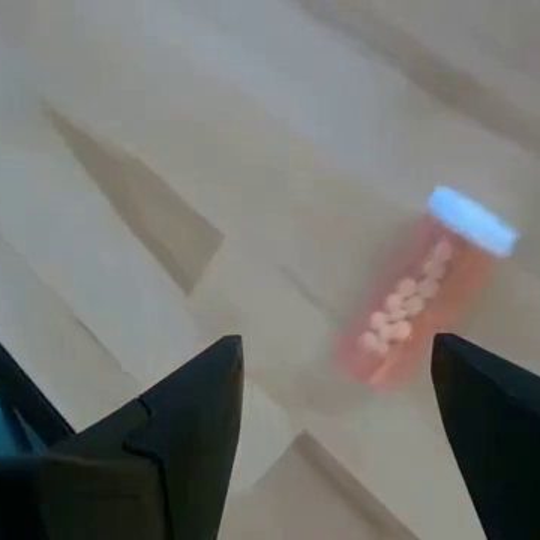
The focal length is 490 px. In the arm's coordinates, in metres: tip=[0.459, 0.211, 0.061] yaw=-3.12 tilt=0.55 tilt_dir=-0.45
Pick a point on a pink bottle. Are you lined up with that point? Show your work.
Pink bottle: pixel (464, 239)
Spot straight below the gripper: (416, 308)
Offset right in the picture ≈ 0.015 m
Offset up in the picture ≈ 0.024 m
Picture right, in the arm's axes = (cos(yaw), sin(yaw)) = (cos(-3.12), sin(-3.12)) = (-1.000, -0.022)
Picture up, in the arm's axes = (-sin(yaw), cos(yaw)) = (0.022, -1.000)
Move = offset right × picture right + offset up × picture up = 0.015 × (-1.000, -0.022) + 0.024 × (0.022, -1.000) = (-0.014, -0.024) m
Target = tip + move = (0.459, 0.211) + (-0.014, -0.024) = (0.445, 0.187) m
Length of the move = √((-0.014)² + (-0.024)²) = 0.028 m
Lined up (within 0.02 m)? 0.028 ≥ 0.02, so no
